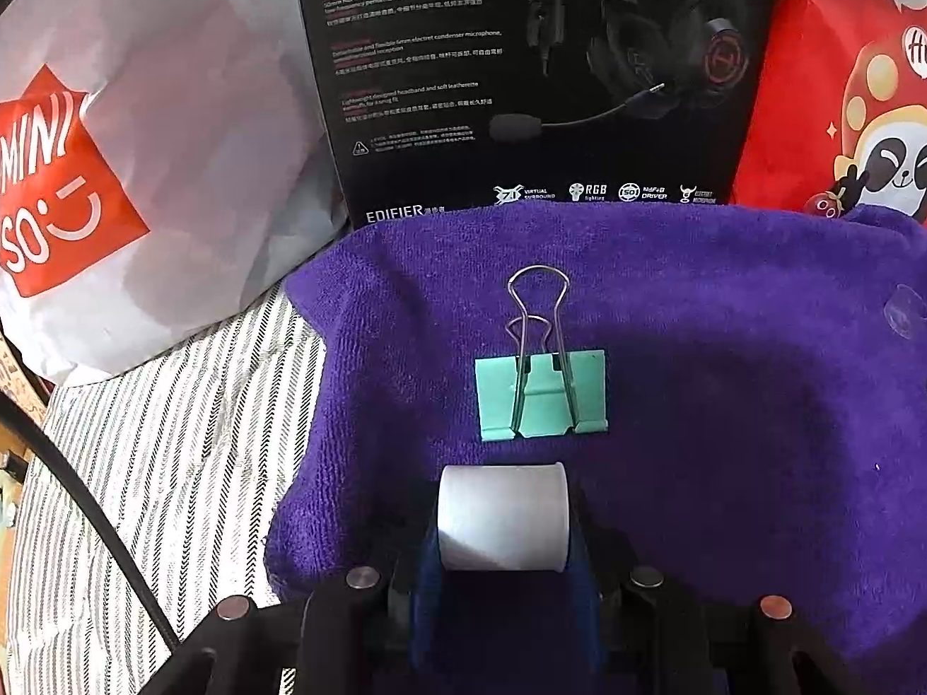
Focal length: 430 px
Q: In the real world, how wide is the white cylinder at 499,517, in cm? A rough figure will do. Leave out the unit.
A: 3
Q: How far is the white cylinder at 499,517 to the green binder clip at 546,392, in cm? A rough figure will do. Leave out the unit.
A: 5
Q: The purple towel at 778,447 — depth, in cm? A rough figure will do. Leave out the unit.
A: 13
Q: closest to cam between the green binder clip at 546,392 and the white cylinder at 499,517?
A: white cylinder
